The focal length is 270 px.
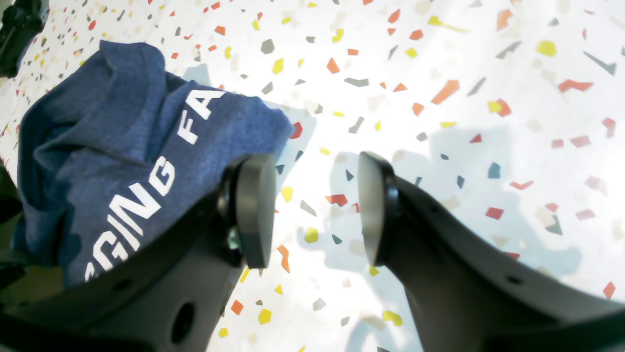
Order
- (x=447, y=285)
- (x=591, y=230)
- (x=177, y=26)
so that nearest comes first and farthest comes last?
(x=447, y=285) → (x=591, y=230) → (x=177, y=26)

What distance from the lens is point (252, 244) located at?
88mm

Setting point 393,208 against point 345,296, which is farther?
point 345,296

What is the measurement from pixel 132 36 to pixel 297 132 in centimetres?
22.8

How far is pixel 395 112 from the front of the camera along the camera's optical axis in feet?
0.63

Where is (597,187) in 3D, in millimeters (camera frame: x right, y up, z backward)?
(166, -6, -153)

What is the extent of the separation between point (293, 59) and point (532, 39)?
16.8cm

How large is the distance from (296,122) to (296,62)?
53mm

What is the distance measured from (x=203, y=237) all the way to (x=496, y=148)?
0.18 meters

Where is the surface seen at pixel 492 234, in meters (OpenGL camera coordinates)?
(0.111, -0.036, -0.164)

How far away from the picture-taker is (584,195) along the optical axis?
0.15 meters

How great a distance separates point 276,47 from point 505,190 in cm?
20.3

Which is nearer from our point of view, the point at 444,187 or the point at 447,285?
the point at 447,285

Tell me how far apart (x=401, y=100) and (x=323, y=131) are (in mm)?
60

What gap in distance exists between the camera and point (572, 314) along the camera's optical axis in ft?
0.14

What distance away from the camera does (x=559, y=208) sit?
0.16m

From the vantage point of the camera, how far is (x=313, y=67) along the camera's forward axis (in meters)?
0.22

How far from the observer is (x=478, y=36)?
0.18 m

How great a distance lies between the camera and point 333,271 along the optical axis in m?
0.19

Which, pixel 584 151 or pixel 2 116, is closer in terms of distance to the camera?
pixel 584 151

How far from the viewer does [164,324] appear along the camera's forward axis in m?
0.06

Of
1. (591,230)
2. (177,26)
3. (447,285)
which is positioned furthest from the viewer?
(177,26)

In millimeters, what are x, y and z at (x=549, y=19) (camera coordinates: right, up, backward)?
(156, 103, -174)
